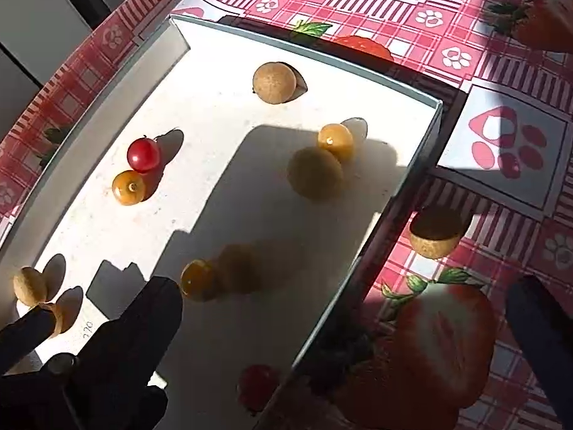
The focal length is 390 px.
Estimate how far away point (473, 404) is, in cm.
14.6
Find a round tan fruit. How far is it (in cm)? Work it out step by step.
Position in the image: (273, 81)
Edges: (274, 62), (274, 104)
Span in pixels = 104 - 62 = 42 px
Physical span ≈ 2.5 cm
Depth = focal length · physical span / span in pixels = 390 · 2.5 / 42 = 23.2 cm
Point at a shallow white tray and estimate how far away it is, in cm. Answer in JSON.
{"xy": [224, 190], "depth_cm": 21.2}
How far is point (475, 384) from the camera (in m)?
0.150
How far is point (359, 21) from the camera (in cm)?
26.2
